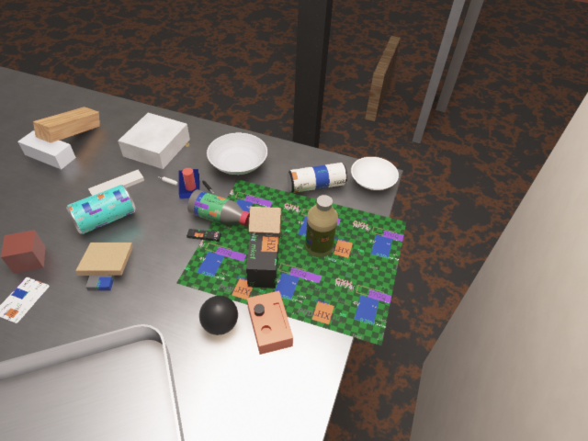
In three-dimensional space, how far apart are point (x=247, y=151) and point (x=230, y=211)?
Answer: 25.0 cm
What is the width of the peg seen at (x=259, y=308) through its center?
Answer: 1.9 cm
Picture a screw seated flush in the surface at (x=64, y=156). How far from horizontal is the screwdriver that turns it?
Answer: 1 degree
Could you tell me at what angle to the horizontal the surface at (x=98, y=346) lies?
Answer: 90 degrees
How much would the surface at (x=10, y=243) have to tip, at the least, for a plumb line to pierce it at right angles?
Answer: 0 degrees
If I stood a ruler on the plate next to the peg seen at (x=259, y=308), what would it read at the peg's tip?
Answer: 1.2 cm
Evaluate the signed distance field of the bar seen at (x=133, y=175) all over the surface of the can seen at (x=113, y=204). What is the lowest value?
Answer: 4.0 cm
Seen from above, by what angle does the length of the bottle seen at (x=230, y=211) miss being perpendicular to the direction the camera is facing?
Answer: 22 degrees
